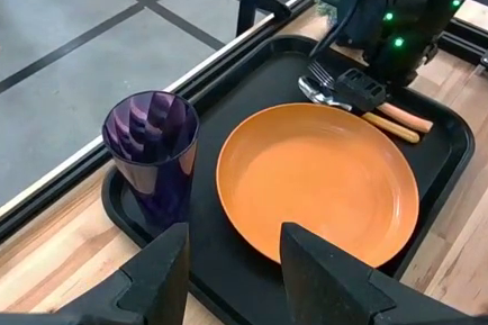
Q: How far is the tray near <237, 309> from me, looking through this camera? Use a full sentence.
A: The distance between the lens and the tray near <237, 309> is 40.9cm.
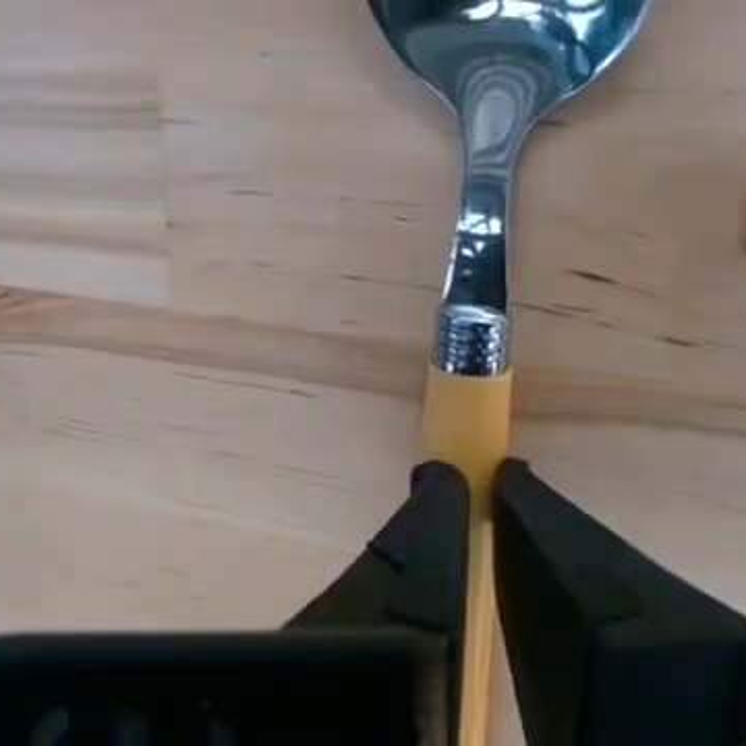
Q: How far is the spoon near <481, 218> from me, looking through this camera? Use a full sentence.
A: The distance between the lens and the spoon near <481, 218> is 8.6cm.
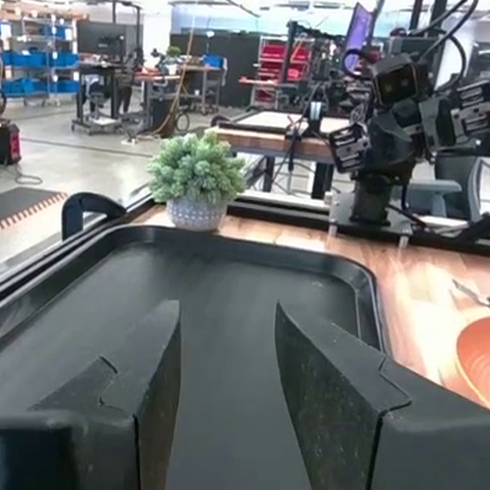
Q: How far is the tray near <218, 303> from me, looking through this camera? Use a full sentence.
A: The distance between the lens and the tray near <218, 303> is 50.4cm.
